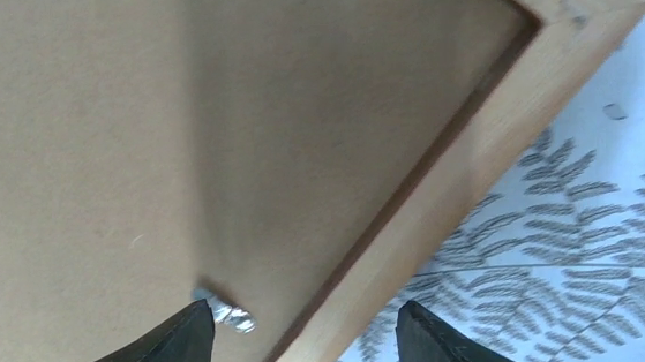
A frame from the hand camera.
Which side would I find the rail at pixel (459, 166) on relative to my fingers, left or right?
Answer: Right.
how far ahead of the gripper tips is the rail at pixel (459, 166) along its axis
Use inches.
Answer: Around 0.9 inches.
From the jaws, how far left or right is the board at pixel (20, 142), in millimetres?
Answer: Left: 100 millimetres.
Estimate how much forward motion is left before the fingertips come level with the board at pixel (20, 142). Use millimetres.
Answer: Around 59 millimetres.
